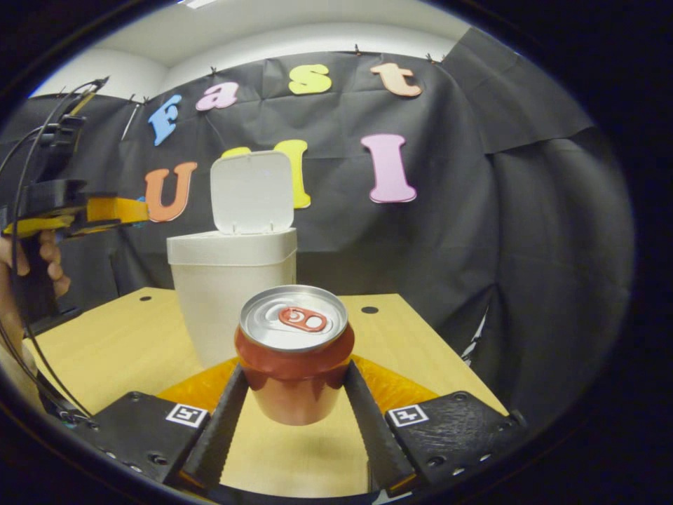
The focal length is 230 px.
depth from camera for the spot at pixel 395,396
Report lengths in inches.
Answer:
Around 3.1 inches.
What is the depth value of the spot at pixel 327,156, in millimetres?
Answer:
Around 751 millimetres.
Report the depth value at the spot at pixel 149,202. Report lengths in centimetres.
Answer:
Around 75.7 centimetres.
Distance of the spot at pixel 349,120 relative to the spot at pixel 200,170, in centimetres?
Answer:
Around 66.3 centimetres.
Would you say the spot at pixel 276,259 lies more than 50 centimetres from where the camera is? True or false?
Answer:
False.
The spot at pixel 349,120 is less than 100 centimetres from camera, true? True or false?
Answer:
True.
